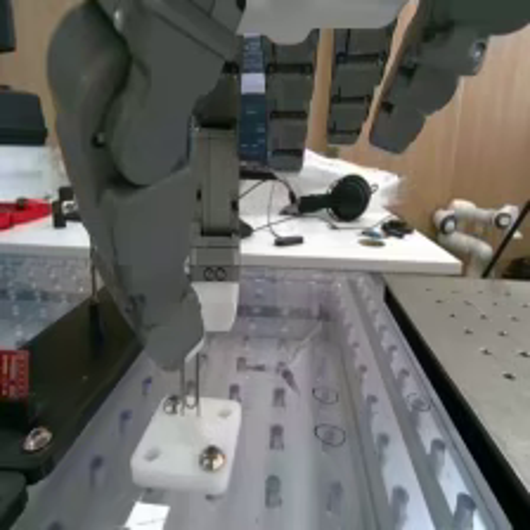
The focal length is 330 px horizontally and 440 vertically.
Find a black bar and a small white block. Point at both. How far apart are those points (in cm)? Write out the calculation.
Black bar: pixel (76, 367), depth: about 18.0 cm
Small white block: pixel (190, 438), depth: about 13.9 cm
Offset across the image: about 7.5 cm
Depth offset = 18.0 - 13.9 = 4.1 cm
Distance = sqrt(offset across the image^2 + depth offset^2) = sqrt(7.5^2 + 4.1^2) = 8.5 cm
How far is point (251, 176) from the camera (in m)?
0.95
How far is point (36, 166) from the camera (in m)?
1.21
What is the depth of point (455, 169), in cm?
244.1
